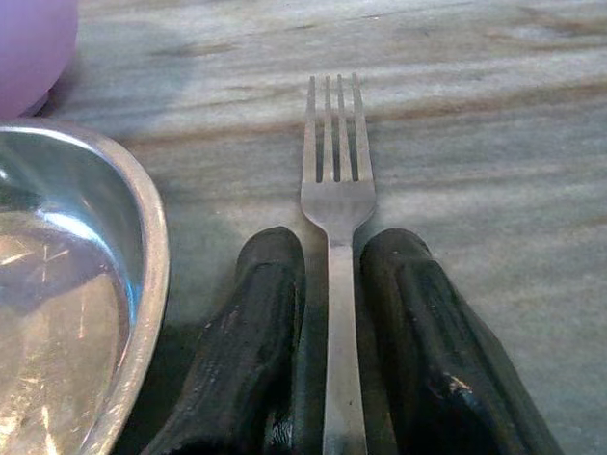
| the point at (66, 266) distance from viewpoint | 11 centimetres |
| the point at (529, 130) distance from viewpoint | 13 centimetres |
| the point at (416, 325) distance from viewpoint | 7 centimetres |
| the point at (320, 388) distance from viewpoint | 8 centimetres |
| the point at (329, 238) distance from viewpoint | 11 centimetres |
